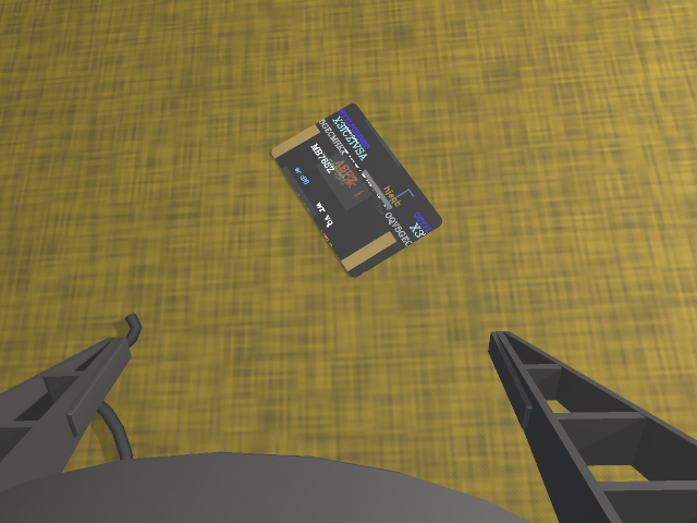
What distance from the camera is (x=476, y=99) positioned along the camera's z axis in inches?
10.28

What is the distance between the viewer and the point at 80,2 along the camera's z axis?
0.306 metres

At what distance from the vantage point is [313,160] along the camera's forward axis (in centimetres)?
25.7

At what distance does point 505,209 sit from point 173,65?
20.7 centimetres

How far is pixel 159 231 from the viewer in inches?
9.95

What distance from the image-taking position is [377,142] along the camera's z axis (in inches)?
10.13

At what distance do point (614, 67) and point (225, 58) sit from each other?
0.217 m

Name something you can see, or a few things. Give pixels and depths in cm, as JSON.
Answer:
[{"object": "card", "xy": [355, 190], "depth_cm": 25.0}]

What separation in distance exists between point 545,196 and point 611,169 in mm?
37

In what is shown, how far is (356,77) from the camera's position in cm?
27.2

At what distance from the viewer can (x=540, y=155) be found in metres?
0.248

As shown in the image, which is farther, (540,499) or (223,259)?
(223,259)

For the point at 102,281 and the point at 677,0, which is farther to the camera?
the point at 677,0

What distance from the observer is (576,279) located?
227 mm

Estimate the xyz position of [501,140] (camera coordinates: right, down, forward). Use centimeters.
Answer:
(8.0, -6.3, 25.2)

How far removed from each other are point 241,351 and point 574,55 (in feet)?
0.777

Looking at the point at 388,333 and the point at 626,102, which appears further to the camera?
the point at 626,102

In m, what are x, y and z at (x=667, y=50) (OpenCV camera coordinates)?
(0.172, -0.114, 0.261)
